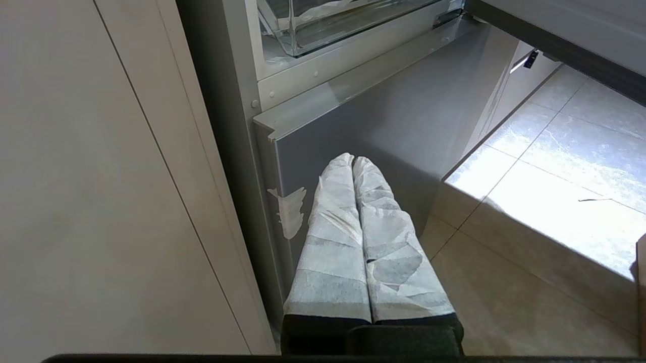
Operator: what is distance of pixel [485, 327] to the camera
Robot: About 969 millimetres.
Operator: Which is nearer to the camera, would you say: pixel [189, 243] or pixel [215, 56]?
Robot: Pixel [215, 56].
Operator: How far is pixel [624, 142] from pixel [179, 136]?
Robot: About 2044 millimetres.
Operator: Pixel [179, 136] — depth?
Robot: About 415 millimetres.
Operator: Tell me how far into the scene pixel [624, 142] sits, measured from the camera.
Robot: About 1597 millimetres.
